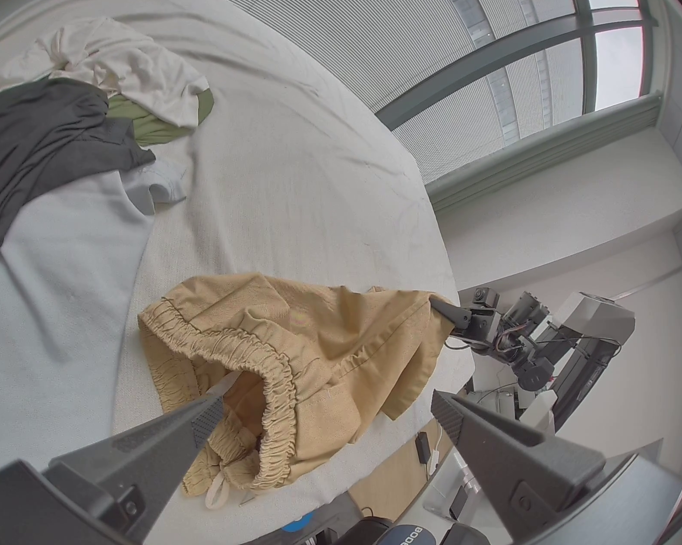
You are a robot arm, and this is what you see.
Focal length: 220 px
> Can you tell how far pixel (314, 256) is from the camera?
Approximately 364 mm.
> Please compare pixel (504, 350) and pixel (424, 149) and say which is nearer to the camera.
Pixel (504, 350).
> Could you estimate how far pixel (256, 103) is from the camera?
Approximately 369 mm.
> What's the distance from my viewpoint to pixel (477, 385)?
Approximately 2121 mm.
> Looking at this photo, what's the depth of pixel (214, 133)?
Approximately 277 mm.
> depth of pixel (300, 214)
Approximately 369 mm.
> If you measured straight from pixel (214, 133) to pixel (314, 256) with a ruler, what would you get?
Approximately 251 mm.
